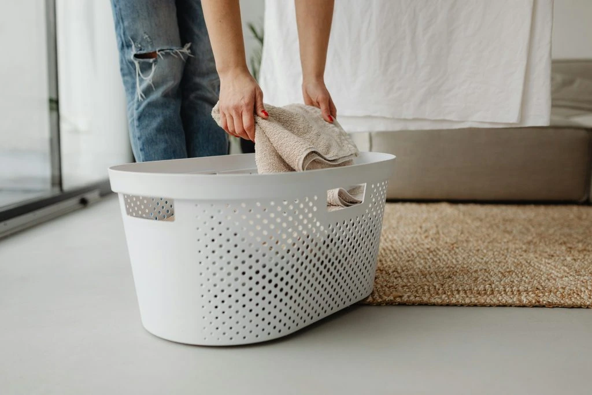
[INFO] camera range to the white laundry basket at pixel (246, 244) (m): 1.46
